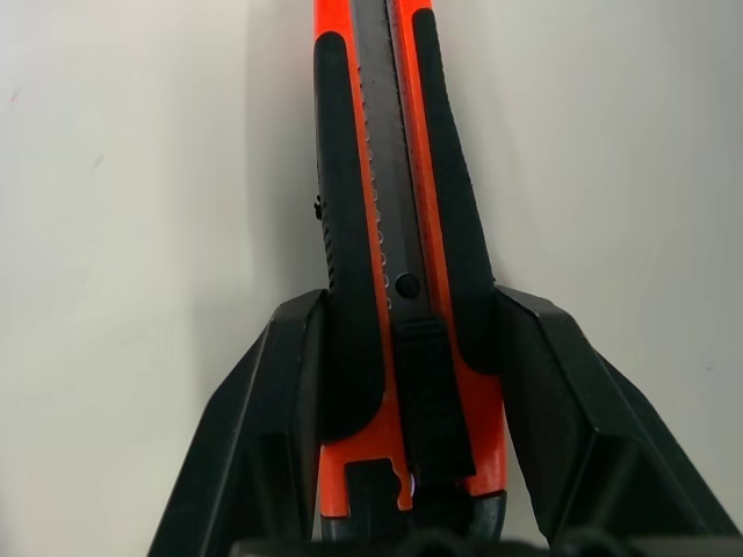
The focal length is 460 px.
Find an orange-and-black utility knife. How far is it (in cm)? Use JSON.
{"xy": [413, 453], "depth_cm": 8.3}
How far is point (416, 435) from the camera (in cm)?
8.3
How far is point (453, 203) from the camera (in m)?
0.095
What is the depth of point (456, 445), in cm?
8.3
